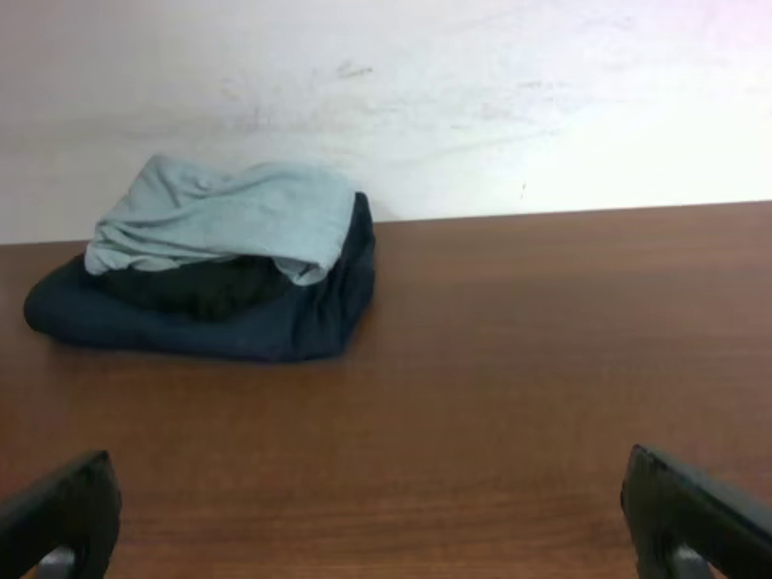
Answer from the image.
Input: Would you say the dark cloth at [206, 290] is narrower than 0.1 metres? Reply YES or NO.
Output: YES
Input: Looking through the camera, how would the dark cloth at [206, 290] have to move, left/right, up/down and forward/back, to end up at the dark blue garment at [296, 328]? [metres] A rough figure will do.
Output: right by 0.07 metres; down by 0.03 metres; back by 0.01 metres
